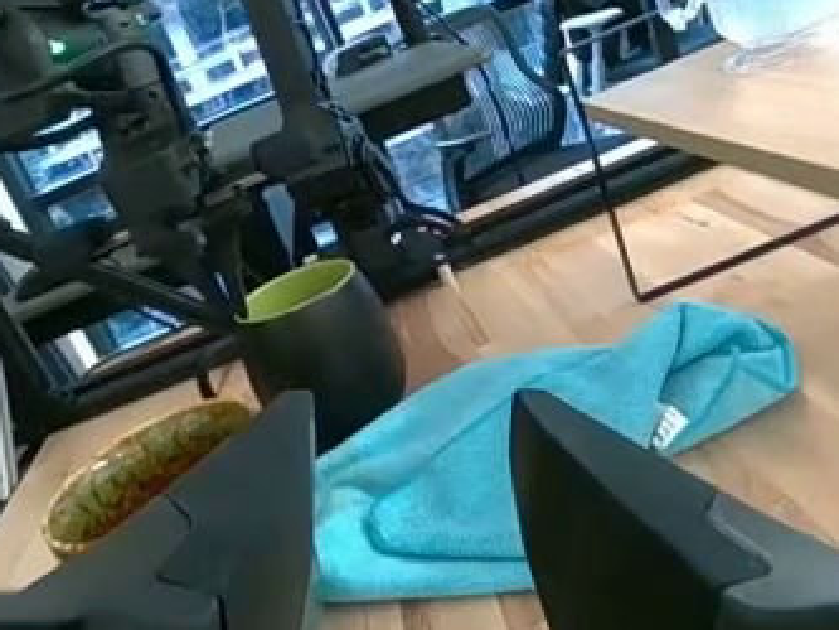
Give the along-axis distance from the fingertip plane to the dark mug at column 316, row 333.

Around 36.6 cm forward.

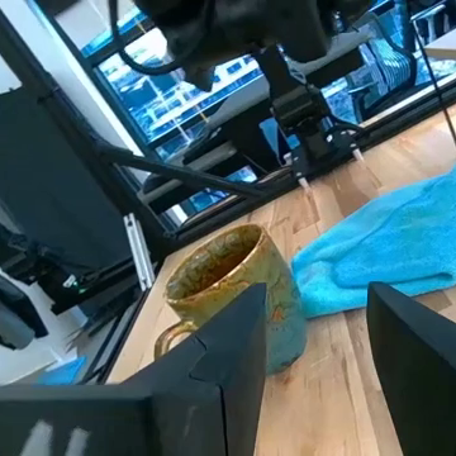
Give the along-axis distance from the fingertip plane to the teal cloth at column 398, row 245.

Around 27.7 cm forward.

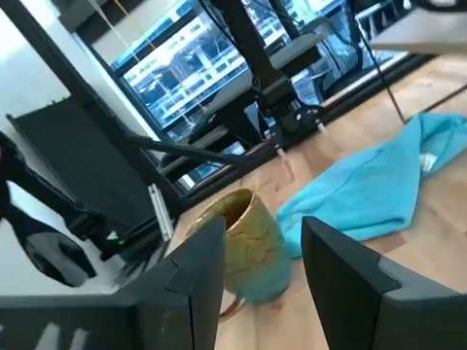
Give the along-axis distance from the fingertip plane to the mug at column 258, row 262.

Around 18.2 cm forward.

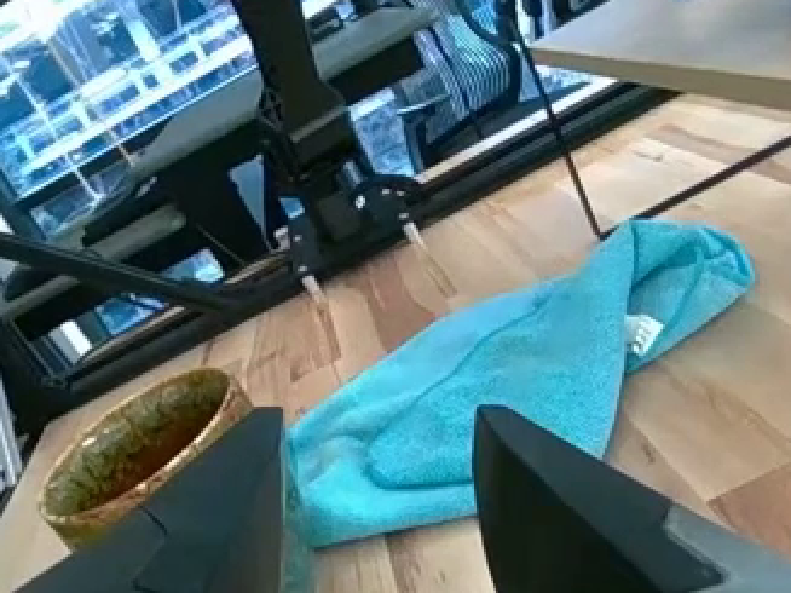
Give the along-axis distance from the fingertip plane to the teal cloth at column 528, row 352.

Around 30.2 cm forward.

